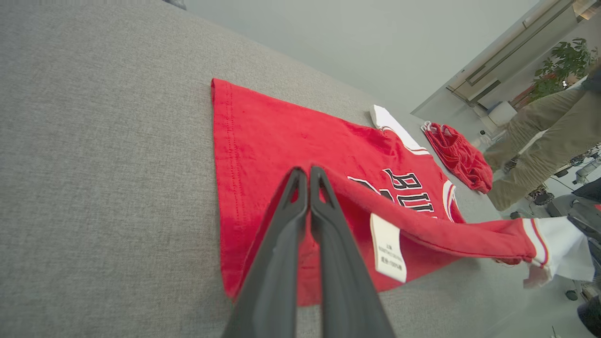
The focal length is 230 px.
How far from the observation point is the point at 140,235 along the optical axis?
5.35 inches

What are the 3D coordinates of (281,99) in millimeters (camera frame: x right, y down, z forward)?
(-23, -78, 283)

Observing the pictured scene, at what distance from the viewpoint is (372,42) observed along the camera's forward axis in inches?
27.30

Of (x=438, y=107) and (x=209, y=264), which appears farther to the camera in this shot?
(x=438, y=107)

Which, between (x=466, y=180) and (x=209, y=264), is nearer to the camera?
(x=209, y=264)

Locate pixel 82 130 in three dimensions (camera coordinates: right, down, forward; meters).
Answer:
(-0.146, -0.021, 0.147)

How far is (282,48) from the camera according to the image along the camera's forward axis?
2.159 ft

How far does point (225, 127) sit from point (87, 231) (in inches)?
4.72

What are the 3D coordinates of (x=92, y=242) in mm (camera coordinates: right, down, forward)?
(-117, 45, 123)

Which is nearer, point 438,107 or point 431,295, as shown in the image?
point 431,295

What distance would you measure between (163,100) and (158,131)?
0.03 m

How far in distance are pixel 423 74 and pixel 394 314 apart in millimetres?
846

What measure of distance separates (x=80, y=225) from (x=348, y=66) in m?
0.77

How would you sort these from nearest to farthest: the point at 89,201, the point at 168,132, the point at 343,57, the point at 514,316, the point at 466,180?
1. the point at 89,201
2. the point at 168,132
3. the point at 514,316
4. the point at 466,180
5. the point at 343,57

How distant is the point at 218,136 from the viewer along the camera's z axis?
0.20 metres

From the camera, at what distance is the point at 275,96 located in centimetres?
28.0

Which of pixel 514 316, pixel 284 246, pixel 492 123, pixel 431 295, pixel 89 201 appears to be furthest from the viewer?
pixel 492 123

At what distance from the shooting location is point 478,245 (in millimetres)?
198

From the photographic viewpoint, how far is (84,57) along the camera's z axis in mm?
176

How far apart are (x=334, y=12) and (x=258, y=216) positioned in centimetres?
63.3

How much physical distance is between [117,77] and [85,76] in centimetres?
2.1

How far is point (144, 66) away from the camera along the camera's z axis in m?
0.20

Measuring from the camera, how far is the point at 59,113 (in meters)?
0.14
